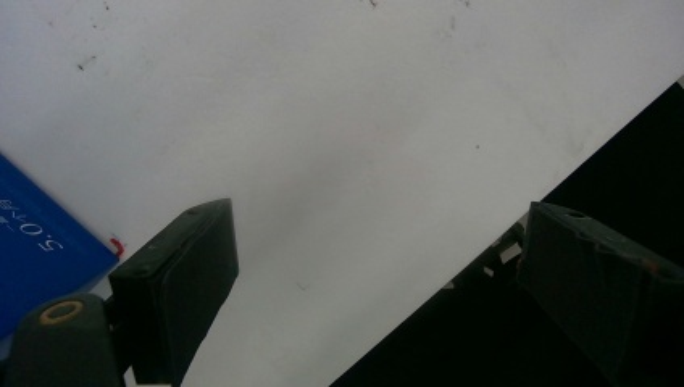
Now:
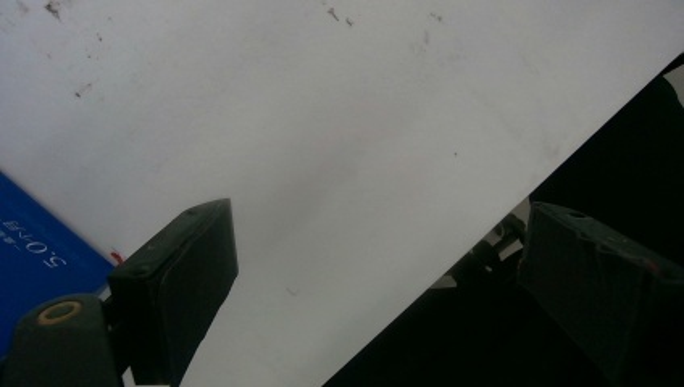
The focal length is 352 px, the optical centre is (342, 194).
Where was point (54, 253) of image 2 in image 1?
[49, 237]
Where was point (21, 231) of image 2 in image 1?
[15, 211]
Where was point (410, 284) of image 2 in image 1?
[425, 282]
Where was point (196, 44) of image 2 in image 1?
[210, 18]
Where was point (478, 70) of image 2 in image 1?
[504, 59]
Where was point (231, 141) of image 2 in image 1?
[244, 123]
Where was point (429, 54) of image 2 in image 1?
[455, 40]
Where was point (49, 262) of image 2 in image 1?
[44, 245]
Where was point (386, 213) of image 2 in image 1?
[403, 206]
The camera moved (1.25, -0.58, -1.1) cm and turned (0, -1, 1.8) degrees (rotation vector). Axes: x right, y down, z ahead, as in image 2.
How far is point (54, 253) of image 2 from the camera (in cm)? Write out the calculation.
Same point in image 1: (49, 237)
Lens distortion: small
Without the rotation = (49, 237) rotated by (0, 1, -1.8) degrees = (61, 245)
Disparity in y = 245 − 253 = -8 px, too small to triangulate
Depth by eye ≈ 16.8 cm
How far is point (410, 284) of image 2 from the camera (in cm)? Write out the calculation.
Same point in image 1: (425, 282)
Lens distortion: small
Without the rotation = (425, 282) rotated by (0, 1, -1.8) degrees = (434, 280)
Disparity in x = 434 − 410 = 24 px
Pixels from centre = 434 − 342 = 92 px
Depth = (focal length × move right − pixels from centre × move ahead) / disparity = (352 × 1.25 − 92 × (-1.1)) / 24 = (440 − (-101.2)) / 24 = 541.2 / 24 = 22.6 cm
